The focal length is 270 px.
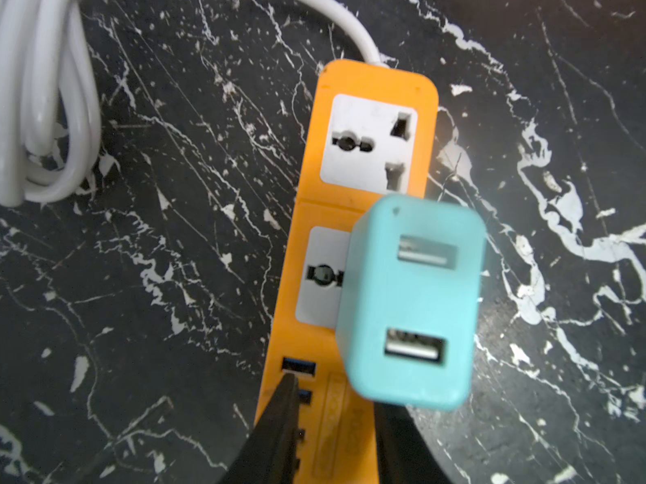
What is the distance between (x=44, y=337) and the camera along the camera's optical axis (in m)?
0.128

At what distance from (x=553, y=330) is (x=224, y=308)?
0.508ft

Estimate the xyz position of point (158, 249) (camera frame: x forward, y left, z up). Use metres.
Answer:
(0.129, 0.075, -0.003)

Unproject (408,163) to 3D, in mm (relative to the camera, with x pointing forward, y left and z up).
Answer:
(96, -31, 27)

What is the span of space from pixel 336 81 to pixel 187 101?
7.8 cm

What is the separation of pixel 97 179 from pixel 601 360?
250mm

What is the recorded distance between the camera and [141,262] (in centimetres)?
12.9

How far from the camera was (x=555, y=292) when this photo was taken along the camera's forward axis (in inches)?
4.93

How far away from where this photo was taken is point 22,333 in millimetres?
129

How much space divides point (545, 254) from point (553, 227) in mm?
13

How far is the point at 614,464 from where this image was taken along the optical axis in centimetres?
12.1

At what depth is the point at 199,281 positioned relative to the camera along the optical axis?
0.421 feet

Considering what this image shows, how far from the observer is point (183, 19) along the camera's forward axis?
136 mm

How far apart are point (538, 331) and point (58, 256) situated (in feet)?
0.734

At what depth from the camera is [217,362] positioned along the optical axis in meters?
0.126

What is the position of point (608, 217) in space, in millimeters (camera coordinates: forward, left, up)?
(127, -142, 12)

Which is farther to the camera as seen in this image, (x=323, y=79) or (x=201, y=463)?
(x=201, y=463)

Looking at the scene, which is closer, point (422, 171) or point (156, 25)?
point (422, 171)

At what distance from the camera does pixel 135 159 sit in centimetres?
13.2

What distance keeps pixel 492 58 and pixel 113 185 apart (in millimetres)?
193

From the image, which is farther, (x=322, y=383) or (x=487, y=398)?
(x=487, y=398)
